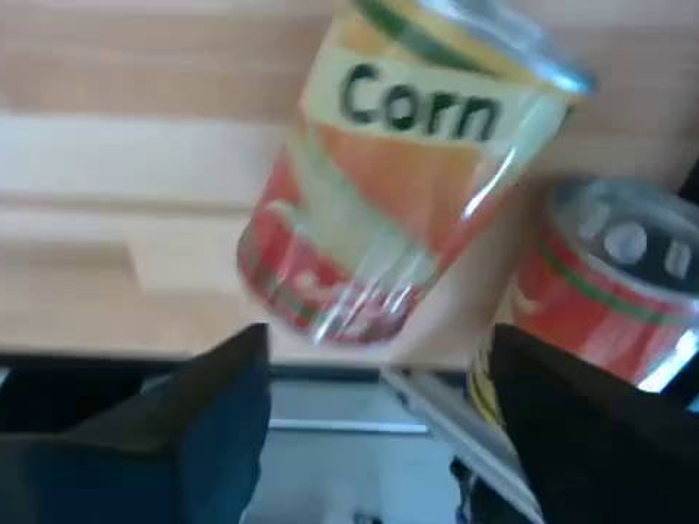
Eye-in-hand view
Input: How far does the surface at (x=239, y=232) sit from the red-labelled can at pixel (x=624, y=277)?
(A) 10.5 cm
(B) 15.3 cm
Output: (B) 15.3 cm
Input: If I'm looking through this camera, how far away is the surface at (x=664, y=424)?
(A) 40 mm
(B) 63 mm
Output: (B) 63 mm
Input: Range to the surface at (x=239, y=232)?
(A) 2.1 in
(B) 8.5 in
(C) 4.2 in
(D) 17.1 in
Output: (B) 8.5 in
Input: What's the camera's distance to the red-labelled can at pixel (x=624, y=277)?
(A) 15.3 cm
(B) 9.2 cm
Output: (A) 15.3 cm
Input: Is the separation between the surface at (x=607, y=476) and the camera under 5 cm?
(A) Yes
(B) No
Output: (B) No
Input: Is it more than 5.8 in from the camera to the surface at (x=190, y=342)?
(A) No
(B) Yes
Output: (B) Yes
